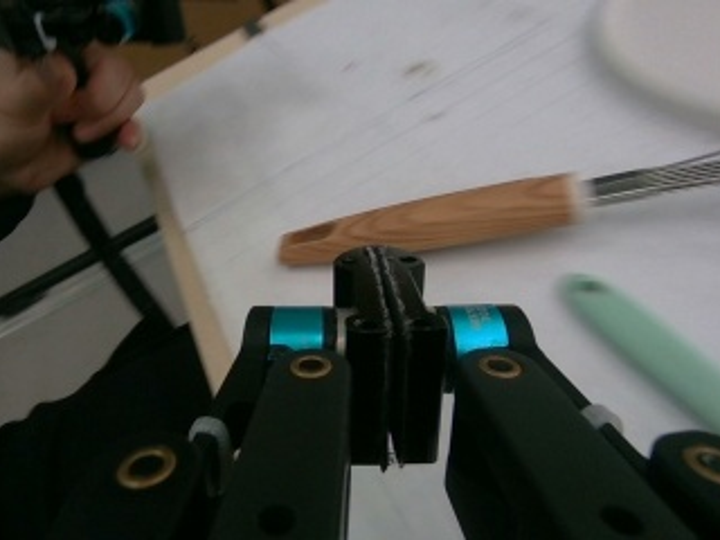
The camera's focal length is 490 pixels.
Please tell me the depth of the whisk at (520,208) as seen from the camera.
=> 0.18 m
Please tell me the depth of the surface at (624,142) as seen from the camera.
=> 0.21 m
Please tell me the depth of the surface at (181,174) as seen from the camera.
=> 0.30 m
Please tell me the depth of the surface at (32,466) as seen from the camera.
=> 0.26 m
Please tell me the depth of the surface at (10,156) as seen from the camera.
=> 0.27 m
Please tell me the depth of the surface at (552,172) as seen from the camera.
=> 0.21 m
